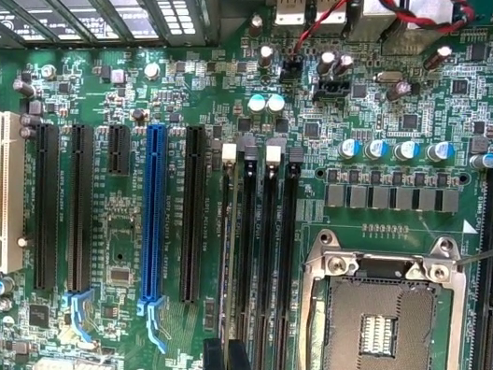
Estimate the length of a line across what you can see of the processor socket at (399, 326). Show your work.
Actual span ≈ 7.8 cm
Endpoints: (300, 320), (462, 331)
Span in the image = √((462 - 300)² + (331 - 320)²) = 162 px
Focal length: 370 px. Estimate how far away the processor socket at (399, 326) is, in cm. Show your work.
Distance = focal length · actual span / span in the image = 370 · 7.8 / 162 = 17.8 cm
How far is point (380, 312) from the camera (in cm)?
18.2
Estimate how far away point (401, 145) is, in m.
0.172
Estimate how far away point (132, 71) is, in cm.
19.6
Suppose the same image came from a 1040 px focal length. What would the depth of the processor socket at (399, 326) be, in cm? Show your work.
Distance = focal length · actual span / span in the image = 1040 · 7.8 / 162 = 50.1 cm
